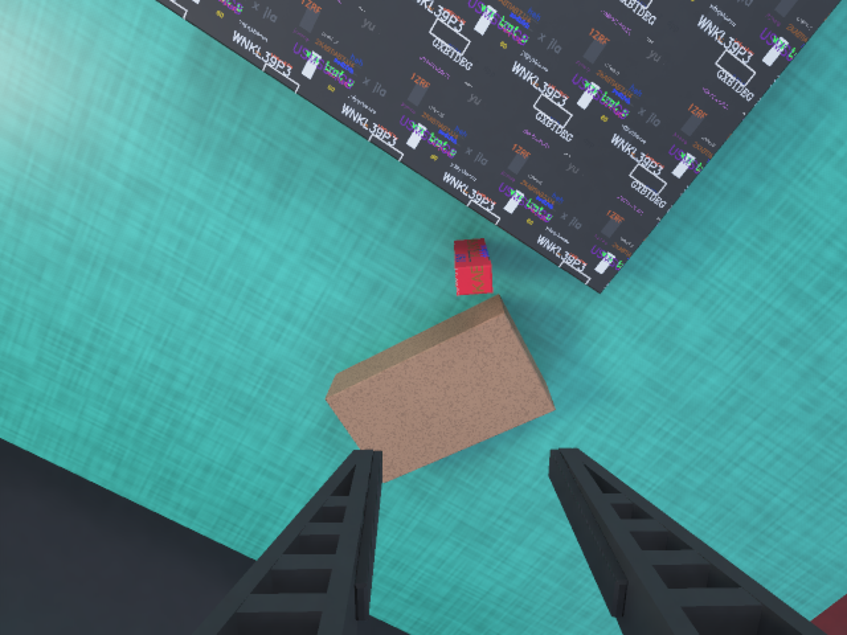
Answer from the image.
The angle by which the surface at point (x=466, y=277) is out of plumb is 90 deg.
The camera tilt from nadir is 22 deg.
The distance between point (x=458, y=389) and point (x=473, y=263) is 3.3 in.
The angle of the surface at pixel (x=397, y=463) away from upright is 90 deg.
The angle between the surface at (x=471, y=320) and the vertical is 1 deg.
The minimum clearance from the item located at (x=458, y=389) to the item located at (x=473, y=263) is 0.8 in.
